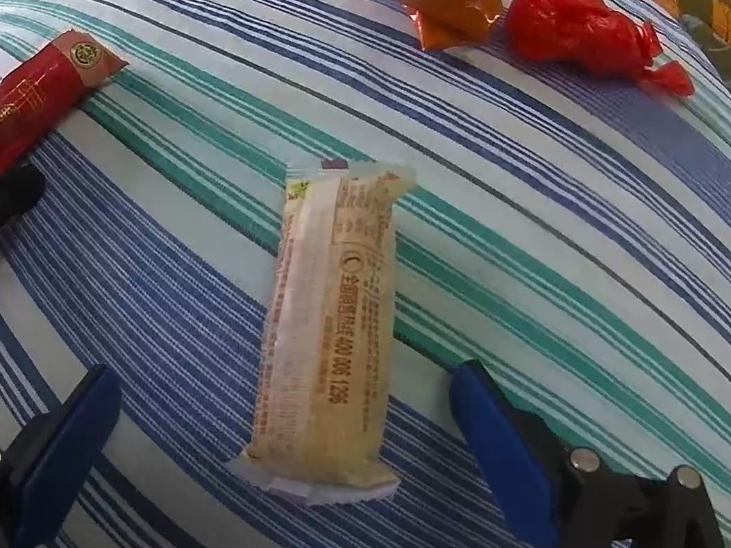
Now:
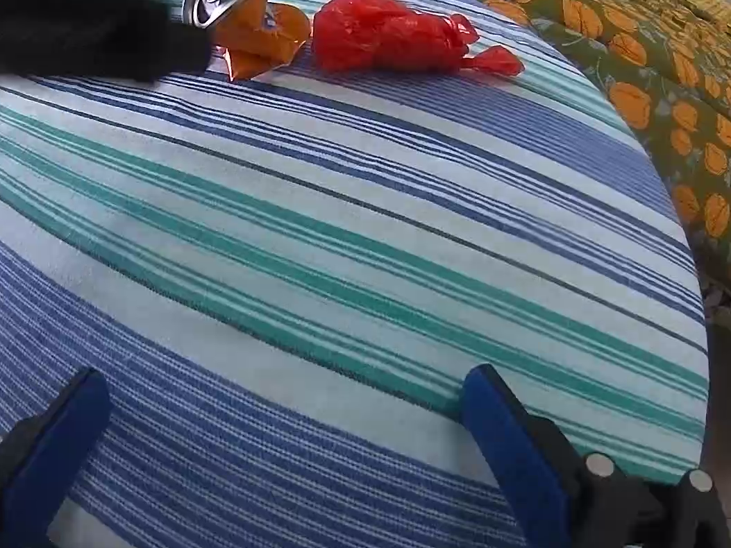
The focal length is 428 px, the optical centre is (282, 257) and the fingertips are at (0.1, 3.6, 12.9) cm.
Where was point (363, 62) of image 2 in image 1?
[559, 58]
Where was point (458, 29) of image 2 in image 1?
[648, 38]
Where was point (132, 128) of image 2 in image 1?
[308, 90]
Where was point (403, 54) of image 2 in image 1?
[598, 57]
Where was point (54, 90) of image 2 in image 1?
[195, 21]
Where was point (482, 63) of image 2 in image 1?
[662, 79]
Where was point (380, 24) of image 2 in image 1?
[583, 21]
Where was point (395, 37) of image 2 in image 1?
[594, 38]
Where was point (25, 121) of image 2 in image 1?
[163, 58]
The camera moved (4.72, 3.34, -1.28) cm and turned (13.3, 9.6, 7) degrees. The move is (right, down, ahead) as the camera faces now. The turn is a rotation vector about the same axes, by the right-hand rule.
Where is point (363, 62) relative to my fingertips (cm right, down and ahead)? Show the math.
Same point in image 1: (559, 58)
Lens distortion: too large to triangulate
Depth by eye ≈ 19.7 cm
Right of the camera ≈ 4.1 cm
Down from the camera ≈ -9.8 cm
From the fingertips = (right, down, depth) − fingertips = (4.1, -9.8, 19.7) − (0.1, 3.6, 12.9) = (4.0, -13.4, 6.8) cm
Between the fingers? no
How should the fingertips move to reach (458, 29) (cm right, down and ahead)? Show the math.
Same point in image 1: (648, 38)
Lens distortion: too large to triangulate
Depth by eye ≈ 19.5 cm
Right of the camera ≈ 9.6 cm
Down from the camera ≈ -12.5 cm
From the fingertips = (right, down, depth) − fingertips = (9.6, -12.5, 19.5) − (0.1, 3.6, 12.9) = (9.5, -16.1, 6.6) cm
Between the fingers? no
